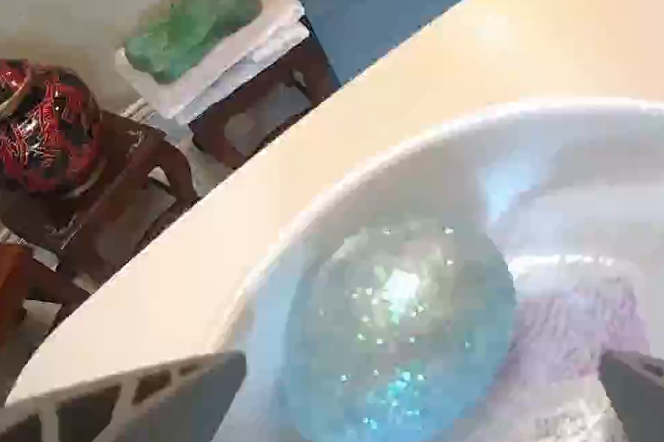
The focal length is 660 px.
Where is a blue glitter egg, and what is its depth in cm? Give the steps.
Position in the image: (399, 338)
Edge pixels: (285, 328), (506, 354)
Apparent size = √((506 - 285)² + (354 - 328)²) = 223 px
Real size ≈ 4.4 cm
Distance = focal length × real size / apparent size = 660 × 4.4 / 223 = 13.0 cm
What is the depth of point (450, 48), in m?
0.237
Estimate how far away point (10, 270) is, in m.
0.891
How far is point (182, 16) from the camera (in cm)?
108.3
